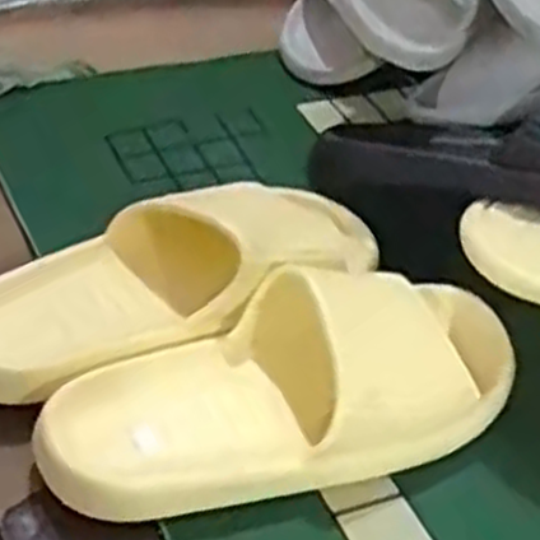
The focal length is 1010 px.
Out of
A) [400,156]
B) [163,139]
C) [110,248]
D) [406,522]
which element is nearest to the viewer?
[406,522]

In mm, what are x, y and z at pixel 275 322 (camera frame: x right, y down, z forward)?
(3, 29, 548)

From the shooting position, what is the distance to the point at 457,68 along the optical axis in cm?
73.8

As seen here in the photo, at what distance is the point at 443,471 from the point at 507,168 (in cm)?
18.2

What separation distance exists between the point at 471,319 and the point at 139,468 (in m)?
0.238

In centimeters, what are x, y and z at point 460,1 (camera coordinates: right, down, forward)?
(12.3, -17.5, 68.2)

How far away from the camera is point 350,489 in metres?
0.511

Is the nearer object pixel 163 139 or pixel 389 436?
pixel 389 436

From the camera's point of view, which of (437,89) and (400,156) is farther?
(437,89)

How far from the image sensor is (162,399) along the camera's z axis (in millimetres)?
518

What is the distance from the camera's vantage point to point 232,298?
549 mm

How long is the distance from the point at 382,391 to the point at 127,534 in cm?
14.3

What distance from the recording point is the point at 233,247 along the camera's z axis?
1.787 feet

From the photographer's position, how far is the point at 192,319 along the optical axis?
1.805 ft

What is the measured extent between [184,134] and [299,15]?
16.2cm

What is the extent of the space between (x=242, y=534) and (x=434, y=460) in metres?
0.113

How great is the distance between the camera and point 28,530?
47.6cm

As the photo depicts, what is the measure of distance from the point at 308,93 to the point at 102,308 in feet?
1.037

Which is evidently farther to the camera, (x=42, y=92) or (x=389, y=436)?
(x=42, y=92)

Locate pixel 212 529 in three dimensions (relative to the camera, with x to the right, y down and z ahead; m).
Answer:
(-0.028, 0.125, 0.485)

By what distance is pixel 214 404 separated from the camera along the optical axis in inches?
20.55

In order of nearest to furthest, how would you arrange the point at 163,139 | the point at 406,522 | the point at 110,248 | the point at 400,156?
the point at 406,522 < the point at 110,248 < the point at 400,156 < the point at 163,139

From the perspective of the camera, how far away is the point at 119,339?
0.534m
